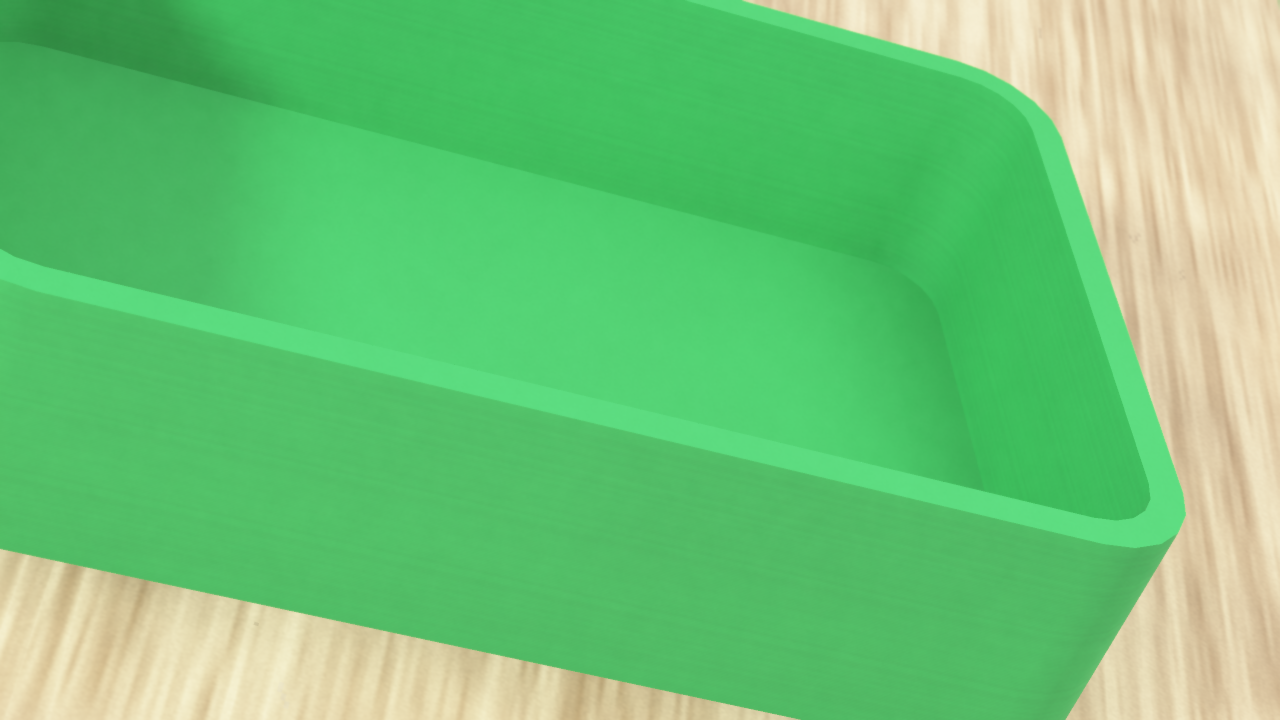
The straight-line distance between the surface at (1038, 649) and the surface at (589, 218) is 5.1 inches.
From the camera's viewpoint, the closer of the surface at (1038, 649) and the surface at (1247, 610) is the surface at (1038, 649).
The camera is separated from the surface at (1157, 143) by 25.1 inches.
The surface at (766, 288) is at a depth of 21.0 inches.
